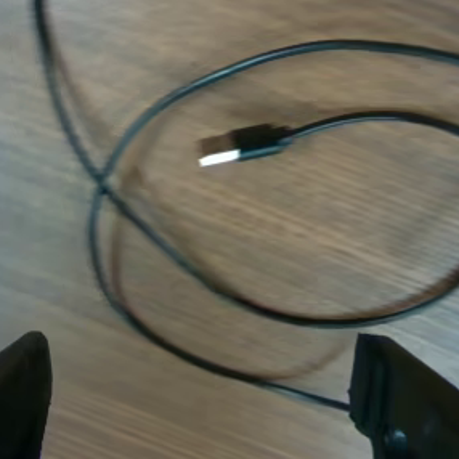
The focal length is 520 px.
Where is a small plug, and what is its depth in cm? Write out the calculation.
Pixel: (252, 143)
Endpoints: (201, 153), (287, 135)
Size in pixels = sqrt((287 - 201)**2 + (153 - 135)**2) = 88 px
Real size ~ 3.6 cm
Depth = focal length * real size / size in pixels = 520 * 3.6 / 88 = 21.3 cm
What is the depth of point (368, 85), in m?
0.190
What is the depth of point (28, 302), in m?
0.262
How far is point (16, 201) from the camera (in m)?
0.239
